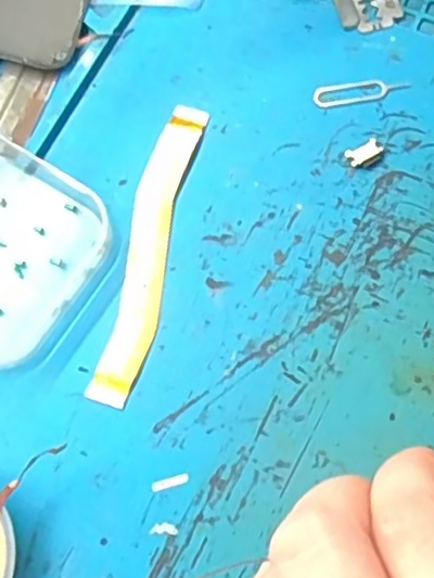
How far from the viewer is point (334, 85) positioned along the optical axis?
0.753ft

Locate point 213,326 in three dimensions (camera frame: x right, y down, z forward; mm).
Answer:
(-1, 12, 208)

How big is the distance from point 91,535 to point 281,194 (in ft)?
0.384

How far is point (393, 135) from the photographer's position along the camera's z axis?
22.0cm

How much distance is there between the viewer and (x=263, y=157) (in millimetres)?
224

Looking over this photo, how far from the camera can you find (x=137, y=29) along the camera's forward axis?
24.6 cm

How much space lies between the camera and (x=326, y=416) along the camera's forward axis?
19.6 centimetres

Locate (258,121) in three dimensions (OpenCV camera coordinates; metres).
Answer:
(0.014, -0.057, 0.229)

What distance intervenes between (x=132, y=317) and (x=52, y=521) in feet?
0.204

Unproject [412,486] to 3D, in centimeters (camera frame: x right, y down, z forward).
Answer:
(4.1, 4.1, 14.0)

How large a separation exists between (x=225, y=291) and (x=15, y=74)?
0.369ft

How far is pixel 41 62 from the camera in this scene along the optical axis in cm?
24.2

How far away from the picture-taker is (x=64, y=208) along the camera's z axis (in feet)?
0.734

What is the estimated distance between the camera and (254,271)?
0.696ft

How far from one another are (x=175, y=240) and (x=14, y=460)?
0.081 m

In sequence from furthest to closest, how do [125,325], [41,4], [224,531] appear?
[41,4] → [125,325] → [224,531]

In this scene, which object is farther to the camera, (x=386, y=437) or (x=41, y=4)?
(x=41, y=4)

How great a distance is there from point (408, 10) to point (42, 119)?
13.4 cm

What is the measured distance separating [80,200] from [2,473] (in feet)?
0.288

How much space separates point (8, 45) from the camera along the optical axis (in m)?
0.242

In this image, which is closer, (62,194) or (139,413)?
(139,413)

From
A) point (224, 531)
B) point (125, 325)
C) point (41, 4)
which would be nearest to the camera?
point (224, 531)

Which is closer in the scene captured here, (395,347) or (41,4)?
(395,347)
